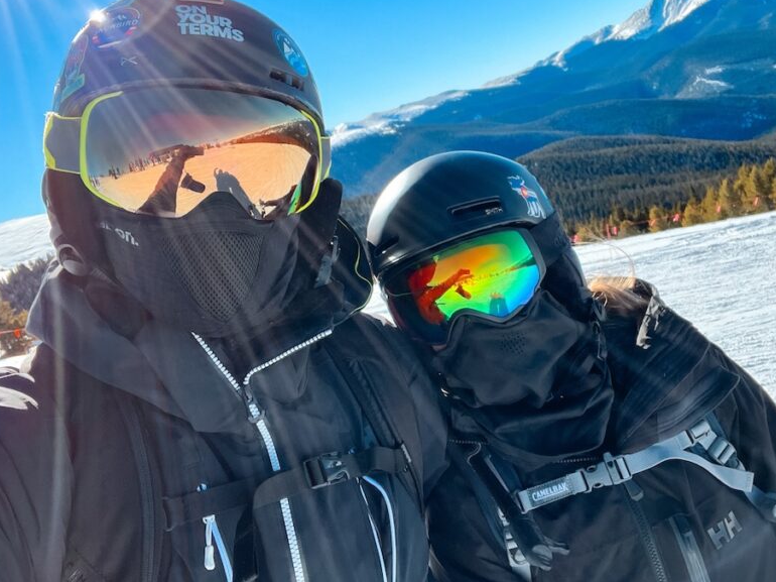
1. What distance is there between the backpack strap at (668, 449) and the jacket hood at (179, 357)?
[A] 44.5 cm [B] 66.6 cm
A
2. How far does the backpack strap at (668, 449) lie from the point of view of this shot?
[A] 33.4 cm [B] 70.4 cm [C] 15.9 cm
B
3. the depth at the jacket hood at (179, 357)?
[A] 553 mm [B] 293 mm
A
